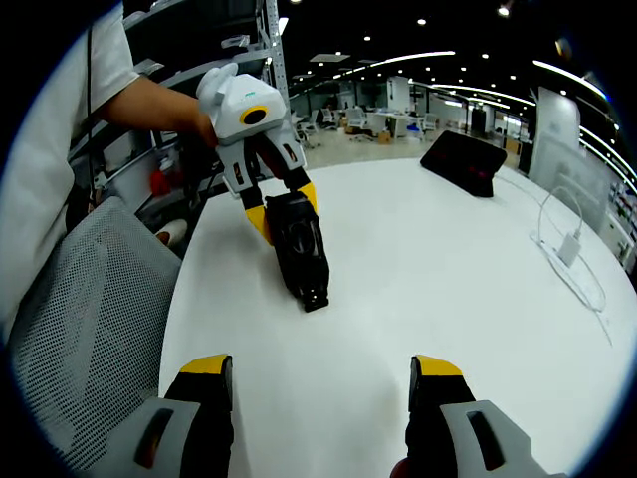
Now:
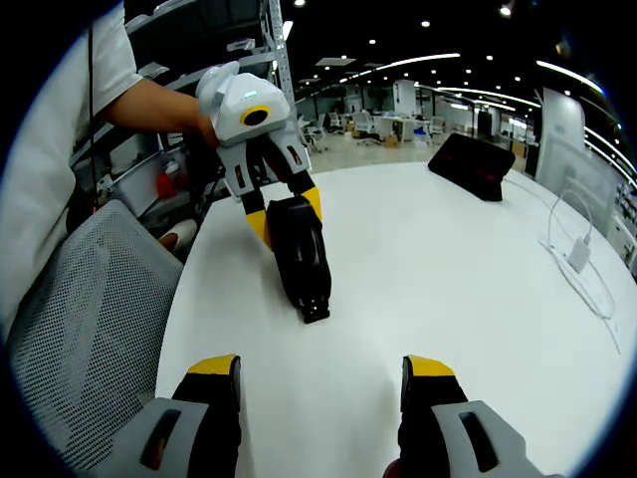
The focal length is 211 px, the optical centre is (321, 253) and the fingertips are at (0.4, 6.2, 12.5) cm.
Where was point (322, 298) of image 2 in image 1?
[321, 288]
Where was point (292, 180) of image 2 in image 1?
[288, 177]
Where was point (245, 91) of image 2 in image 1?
[244, 91]
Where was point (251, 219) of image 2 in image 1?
[250, 214]
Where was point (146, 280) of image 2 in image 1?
[146, 275]
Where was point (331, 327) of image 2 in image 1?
[330, 316]
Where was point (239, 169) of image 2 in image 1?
[237, 167]
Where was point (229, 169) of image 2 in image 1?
[228, 167]
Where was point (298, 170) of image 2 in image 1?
[294, 167]
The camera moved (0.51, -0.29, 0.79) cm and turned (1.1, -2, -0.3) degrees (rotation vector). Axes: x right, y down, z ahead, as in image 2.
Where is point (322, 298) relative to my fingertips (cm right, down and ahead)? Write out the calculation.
Match in image 1: (321, 288)
Lens distortion: small
Corrected for the turn = (321, 288) rotated by (-1.1, 2, 0.3) degrees = (328, 292)
Disparity in x = 328 − 322 = 6 px, too small to triangulate
Depth by eye ≈ 18.3 cm
Right of the camera = (x − centre x) × depth ÷ focal length = (322 − 321) × 18.3 ÷ 211 = 0.1 cm
Down from the camera = (y − centre y) × depth ÷ focal length = (298 − 253) × 18.3 ÷ 211 = 3.9 cm
From the fingertips = (right, down, depth) − fingertips = (0.1, 3.9, 18.3) − (0.4, 6.2, 12.5) = (-0.3, -2.3, 5.8) cm
If I closed now, would that point be between the fingertips? no
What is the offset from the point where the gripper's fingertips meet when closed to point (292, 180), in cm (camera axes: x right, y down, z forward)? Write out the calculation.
Match in image 1: (288, 177)
Lens distortion: small
Corrected for the turn = (288, 177) rotated by (-1.1, 2, 0.3) degrees = (296, 182)
Disparity in x = 296 − 292 = 4 px, too small to triangulate
Depth by eye ≈ 22.0 cm
Right of the camera ≈ -3.3 cm
Down from the camera ≈ -8.0 cm
From the fingertips = (right, down, depth) − fingertips = (-3.3, -8.0, 22.0) − (0.4, 6.2, 12.5) = (-3.7, -14.2, 9.5) cm
If I closed now, would that point be between the fingertips? no
